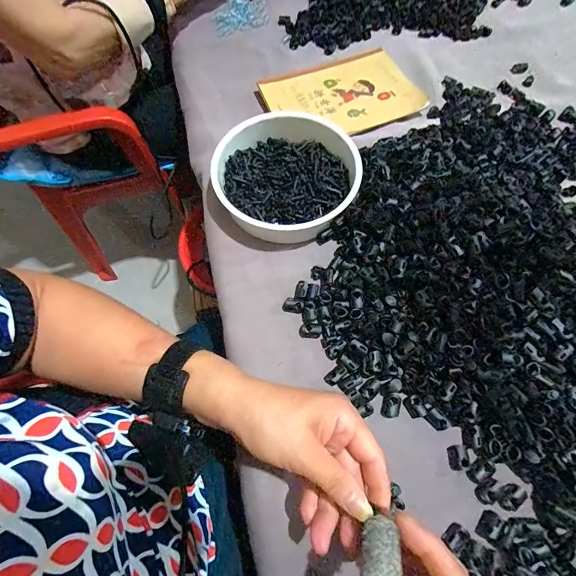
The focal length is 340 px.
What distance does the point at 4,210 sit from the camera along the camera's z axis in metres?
1.17

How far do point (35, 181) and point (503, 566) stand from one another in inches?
34.17

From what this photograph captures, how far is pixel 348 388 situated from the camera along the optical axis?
12.29 inches

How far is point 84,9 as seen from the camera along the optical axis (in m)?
0.43

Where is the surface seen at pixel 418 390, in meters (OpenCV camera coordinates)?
(0.119, 0.094, 0.307)

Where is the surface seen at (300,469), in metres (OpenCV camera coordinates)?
(0.009, 0.122, 0.225)

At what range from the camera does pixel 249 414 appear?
235 millimetres

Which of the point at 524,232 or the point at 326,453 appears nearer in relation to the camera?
the point at 326,453

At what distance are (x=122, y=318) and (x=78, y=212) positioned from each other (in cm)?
59.3

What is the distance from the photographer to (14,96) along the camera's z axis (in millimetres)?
563

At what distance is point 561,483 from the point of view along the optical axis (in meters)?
0.27

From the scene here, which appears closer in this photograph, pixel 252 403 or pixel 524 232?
pixel 252 403

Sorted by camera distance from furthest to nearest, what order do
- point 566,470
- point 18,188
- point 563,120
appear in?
point 18,188 → point 563,120 → point 566,470

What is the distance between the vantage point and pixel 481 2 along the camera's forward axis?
22.42 inches

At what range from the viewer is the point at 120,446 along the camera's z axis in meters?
0.30

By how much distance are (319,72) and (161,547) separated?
1.946ft

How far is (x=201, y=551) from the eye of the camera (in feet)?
1.07

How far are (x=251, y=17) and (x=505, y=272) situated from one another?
568mm

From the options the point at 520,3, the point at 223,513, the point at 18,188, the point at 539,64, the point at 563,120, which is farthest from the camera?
the point at 18,188

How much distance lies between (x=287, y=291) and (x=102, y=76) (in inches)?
18.93

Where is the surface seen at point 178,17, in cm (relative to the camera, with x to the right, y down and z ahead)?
(-19.0, -46.9, 58.3)

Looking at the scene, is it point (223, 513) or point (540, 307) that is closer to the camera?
point (540, 307)

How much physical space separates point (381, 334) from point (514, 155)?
290mm
